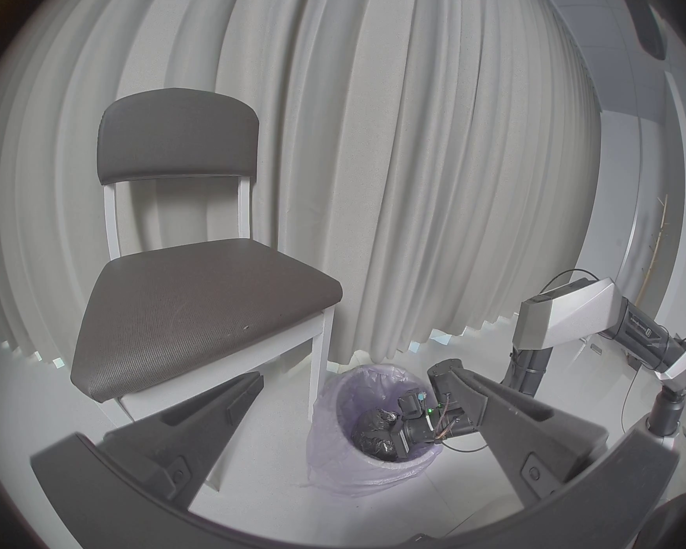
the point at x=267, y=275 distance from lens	32 centimetres.
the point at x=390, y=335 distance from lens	68 centimetres.
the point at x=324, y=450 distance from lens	27 centimetres.
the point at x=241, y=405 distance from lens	7 centimetres.
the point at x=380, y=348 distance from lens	69 centimetres.
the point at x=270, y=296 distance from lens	26 centimetres.
